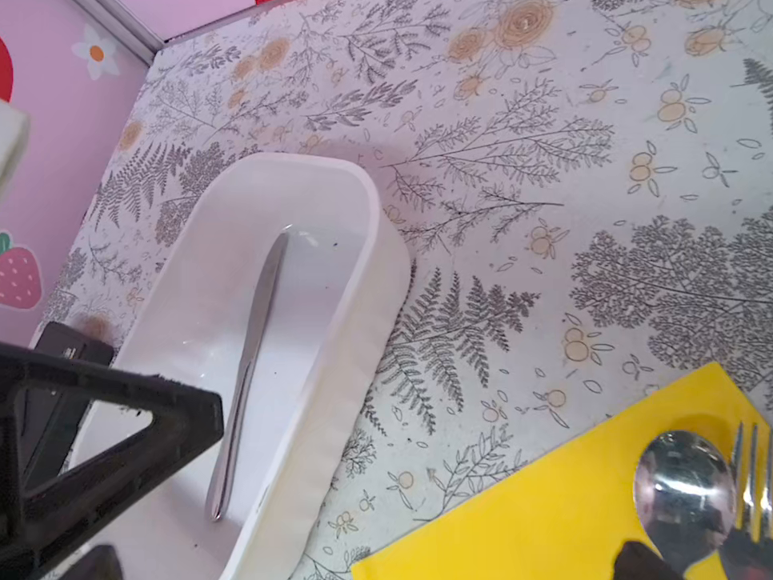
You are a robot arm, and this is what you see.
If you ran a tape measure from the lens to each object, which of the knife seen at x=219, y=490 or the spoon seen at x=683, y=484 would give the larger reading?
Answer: the knife
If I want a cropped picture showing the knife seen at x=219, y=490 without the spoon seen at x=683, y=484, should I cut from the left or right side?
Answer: right
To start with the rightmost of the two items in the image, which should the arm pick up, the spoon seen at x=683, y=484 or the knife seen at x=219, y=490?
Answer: the spoon
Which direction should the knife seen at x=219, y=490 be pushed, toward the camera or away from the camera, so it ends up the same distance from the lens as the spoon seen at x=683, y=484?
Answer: toward the camera
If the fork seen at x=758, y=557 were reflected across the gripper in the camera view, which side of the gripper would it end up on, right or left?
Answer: left
